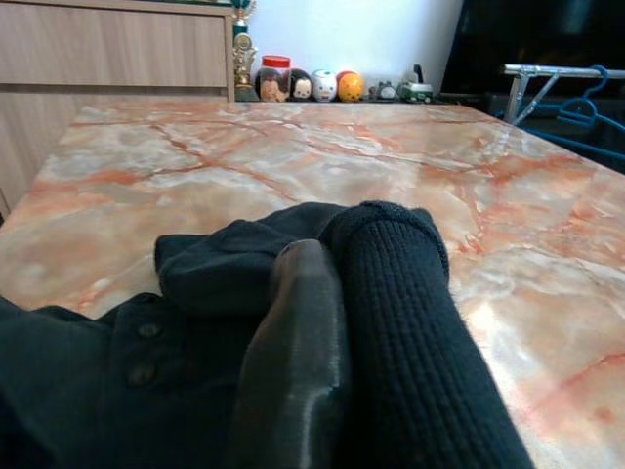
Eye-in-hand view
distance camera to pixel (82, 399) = 166 millimetres
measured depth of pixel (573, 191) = 498 millimetres
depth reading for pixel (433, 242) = 89 millimetres
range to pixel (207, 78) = 925 millimetres
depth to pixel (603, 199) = 479 millimetres
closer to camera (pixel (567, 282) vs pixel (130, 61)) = Pixel (567, 282)
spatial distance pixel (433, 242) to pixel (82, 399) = 161 millimetres
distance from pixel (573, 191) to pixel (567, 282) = 230 millimetres
